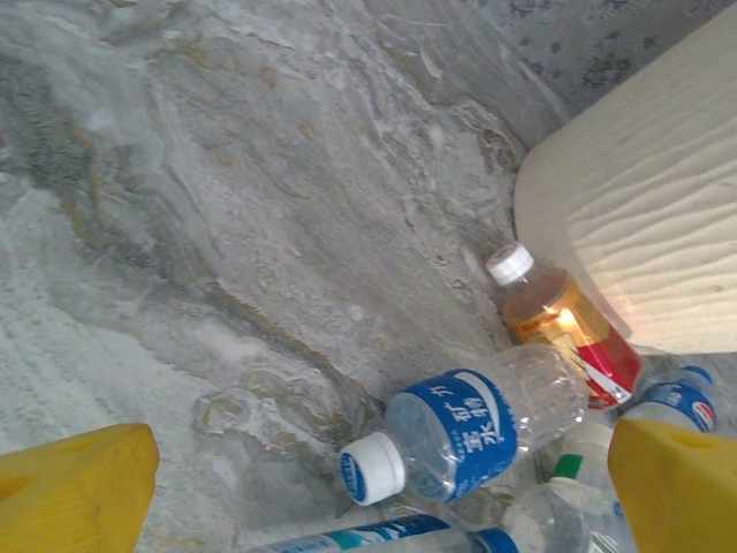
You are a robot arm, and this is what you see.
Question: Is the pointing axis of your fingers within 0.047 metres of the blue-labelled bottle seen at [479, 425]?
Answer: no

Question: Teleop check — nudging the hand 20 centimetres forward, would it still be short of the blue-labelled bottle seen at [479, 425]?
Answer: no

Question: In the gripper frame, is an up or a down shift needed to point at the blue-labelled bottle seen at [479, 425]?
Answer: down

